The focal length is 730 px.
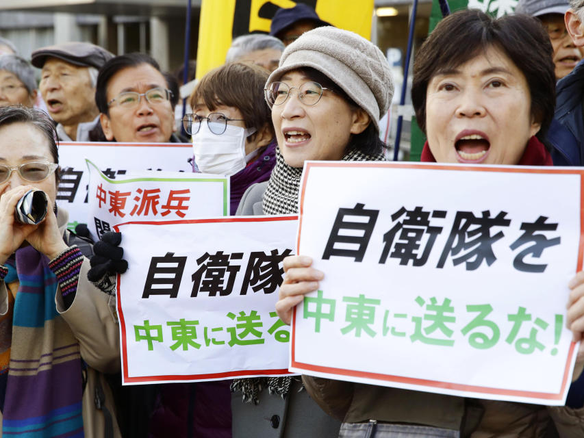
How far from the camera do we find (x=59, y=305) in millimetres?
2804

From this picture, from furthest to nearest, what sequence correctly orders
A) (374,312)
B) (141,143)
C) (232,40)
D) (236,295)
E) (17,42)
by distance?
(17,42), (232,40), (141,143), (236,295), (374,312)

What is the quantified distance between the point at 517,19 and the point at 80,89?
420cm

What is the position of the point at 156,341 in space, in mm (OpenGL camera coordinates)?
(-519, -471, -2809)

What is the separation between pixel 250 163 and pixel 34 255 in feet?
4.42

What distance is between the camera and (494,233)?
6.77ft

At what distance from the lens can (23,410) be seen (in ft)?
9.01

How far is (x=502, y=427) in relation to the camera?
213 centimetres

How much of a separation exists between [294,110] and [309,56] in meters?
0.22

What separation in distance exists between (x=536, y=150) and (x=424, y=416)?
2.94 feet

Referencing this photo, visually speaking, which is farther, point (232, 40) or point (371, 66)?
point (232, 40)

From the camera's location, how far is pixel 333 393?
235 cm

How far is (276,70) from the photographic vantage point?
9.76 feet

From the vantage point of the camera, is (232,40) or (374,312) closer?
(374,312)

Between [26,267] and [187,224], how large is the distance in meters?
0.65

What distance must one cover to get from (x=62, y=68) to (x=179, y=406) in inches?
138

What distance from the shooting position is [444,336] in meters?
2.08

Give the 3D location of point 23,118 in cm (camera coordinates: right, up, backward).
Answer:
(-113, 42, -308)

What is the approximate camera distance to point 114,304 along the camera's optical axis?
299 centimetres

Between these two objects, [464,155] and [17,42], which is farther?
[17,42]

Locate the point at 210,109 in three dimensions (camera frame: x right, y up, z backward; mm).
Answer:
(-430, 580, -3871)

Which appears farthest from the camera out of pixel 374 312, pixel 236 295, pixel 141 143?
pixel 141 143

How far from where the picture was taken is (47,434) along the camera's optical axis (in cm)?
278
